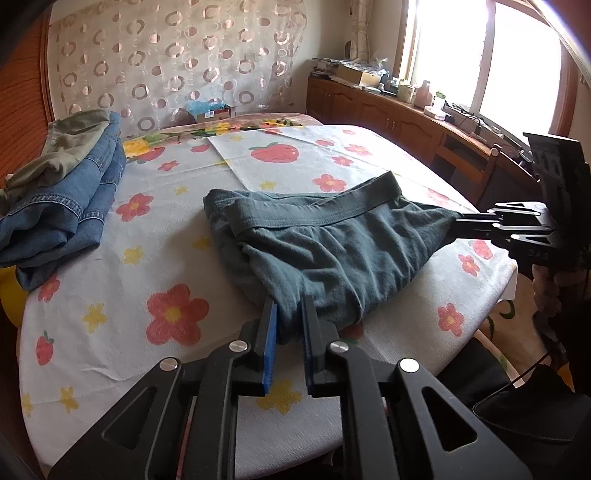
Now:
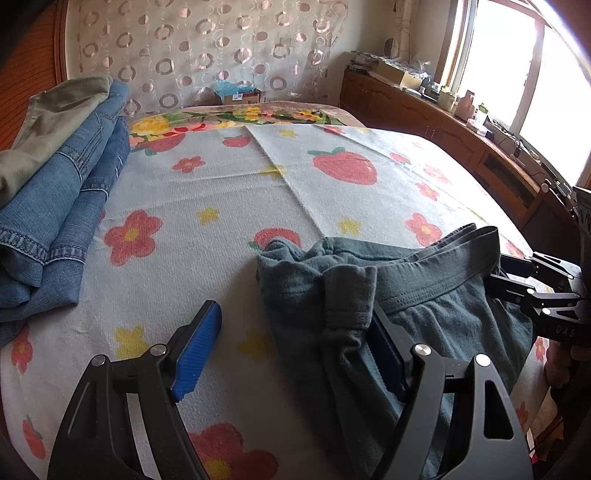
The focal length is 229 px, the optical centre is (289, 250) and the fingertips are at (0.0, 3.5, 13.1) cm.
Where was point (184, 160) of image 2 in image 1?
[165, 163]
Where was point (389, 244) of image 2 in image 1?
[294, 192]
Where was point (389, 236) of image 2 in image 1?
[295, 188]
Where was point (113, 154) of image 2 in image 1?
[117, 163]
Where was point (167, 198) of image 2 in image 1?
[155, 185]
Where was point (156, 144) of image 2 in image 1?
[144, 156]
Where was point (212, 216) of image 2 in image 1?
[183, 190]
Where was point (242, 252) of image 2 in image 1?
[200, 204]
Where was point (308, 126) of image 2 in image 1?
[254, 131]
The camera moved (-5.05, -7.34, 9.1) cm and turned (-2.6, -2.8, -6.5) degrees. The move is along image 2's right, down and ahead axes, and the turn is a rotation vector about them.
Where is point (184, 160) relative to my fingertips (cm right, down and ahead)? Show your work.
Same point in image 1: (165, 163)
Lens distortion: too large to triangulate
Estimated depth ≈ 21.2 cm
Right of the camera ≈ -11.2 cm
Down from the camera ≈ -9.6 cm
Offset = (right, down, depth) - fingertips = (-11.2, -9.6, 21.2) - (0.0, 3.5, 13.1) = (-11.2, -13.1, 8.1) cm
Between the fingers? no
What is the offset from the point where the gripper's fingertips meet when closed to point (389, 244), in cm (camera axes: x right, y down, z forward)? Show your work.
Same point in image 1: (294, 192)
Lens distortion: too large to triangulate
Estimated depth ≈ 16.7 cm
Right of the camera ≈ 7.7 cm
Down from the camera ≈ -0.4 cm
Offset = (right, down, depth) - fingertips = (7.7, -0.4, 16.7) - (0.0, 3.5, 13.1) = (7.7, -3.9, 3.6) cm
Between the fingers? no
